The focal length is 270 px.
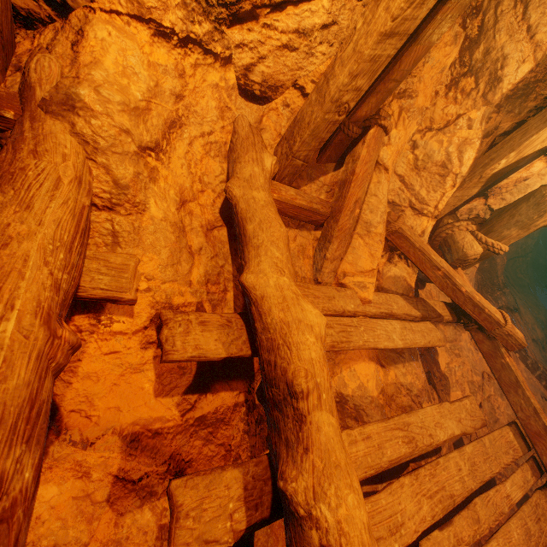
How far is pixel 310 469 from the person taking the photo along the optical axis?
1028 millimetres

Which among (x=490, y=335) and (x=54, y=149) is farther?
(x=490, y=335)

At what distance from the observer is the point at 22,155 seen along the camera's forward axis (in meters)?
1.04

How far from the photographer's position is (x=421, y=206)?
284 cm

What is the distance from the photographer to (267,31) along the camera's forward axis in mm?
1705

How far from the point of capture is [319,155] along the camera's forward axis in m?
2.19

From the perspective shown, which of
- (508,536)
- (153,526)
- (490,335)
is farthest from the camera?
(490,335)

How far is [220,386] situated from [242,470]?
501 mm

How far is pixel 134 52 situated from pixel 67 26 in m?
0.33

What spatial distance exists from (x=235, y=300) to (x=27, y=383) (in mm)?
1208

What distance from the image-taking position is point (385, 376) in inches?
98.3

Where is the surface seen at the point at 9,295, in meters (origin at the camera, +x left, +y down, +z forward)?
(0.77, 0.06, 0.80)

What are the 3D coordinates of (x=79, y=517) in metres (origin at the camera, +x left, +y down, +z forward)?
(0.76, 0.96, 1.08)

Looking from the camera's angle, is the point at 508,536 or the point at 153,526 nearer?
the point at 153,526

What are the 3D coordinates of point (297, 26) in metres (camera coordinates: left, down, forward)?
(-0.15, -1.55, 1.72)

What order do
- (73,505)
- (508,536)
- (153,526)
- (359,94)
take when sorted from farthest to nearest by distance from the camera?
(508,536), (359,94), (153,526), (73,505)

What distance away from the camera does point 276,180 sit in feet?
6.96

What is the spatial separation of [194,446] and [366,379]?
1358 millimetres

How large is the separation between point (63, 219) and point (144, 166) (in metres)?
0.57

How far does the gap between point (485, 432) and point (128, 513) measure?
3797mm

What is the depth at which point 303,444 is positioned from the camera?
1.08 metres

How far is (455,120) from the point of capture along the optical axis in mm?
2420
